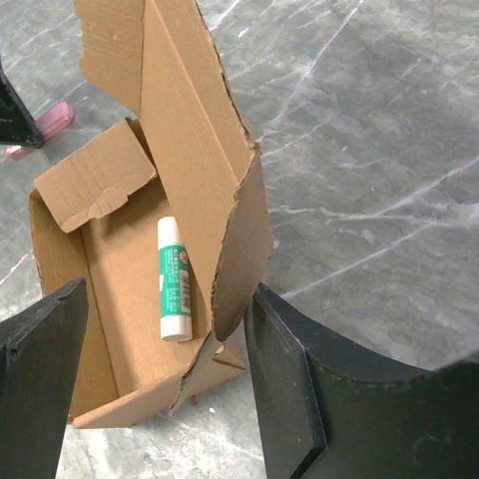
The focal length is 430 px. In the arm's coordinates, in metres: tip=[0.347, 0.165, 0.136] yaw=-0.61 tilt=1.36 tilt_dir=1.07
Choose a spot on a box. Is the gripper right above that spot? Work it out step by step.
Box: pixel (151, 230)
Where the gripper would land: (274, 356)
Offset right in the image ≈ -0.083 m
Offset up in the image ≈ 0.100 m
Image right, in the arm's axes = (cos(yaw), sin(yaw)) = (cos(-0.61), sin(-0.61)) = (0.820, -0.573)
Image up, in the arm's axes = (-sin(yaw), cos(yaw)) = (0.573, 0.820)
Move = offset right · image right + offset up · image up = -0.083 · (0.820, -0.573) + 0.100 · (0.573, 0.820) = (-0.011, 0.130) m
New position = tip + move = (0.347, 0.165) + (-0.011, 0.130) = (0.336, 0.295) m
Distance to move = √((-0.011)² + 0.130²) = 0.130 m
Lined up (within 0.02 m)? 0.130 ≥ 0.02, so no
